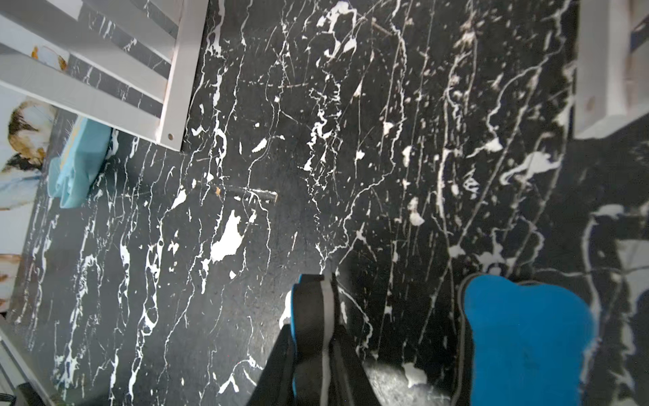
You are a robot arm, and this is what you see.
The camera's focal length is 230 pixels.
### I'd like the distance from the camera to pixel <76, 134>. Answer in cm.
Approximately 28.9 centimeters.

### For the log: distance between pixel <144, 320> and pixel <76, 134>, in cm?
roughly 24.5 centimeters

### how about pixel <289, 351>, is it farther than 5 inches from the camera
No.

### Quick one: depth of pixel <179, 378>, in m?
Pixel <179, 378> sits about 0.188 meters away.

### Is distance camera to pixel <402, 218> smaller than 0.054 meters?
No.

